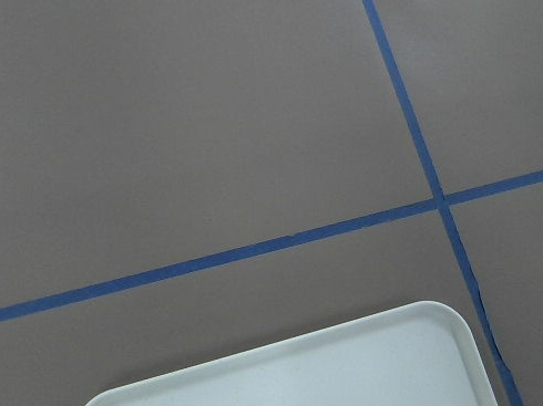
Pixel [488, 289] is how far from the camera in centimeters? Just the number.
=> 42.0
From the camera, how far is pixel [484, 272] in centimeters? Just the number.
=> 42.4
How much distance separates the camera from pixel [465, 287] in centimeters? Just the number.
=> 42.0
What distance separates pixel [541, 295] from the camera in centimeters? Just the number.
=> 41.9
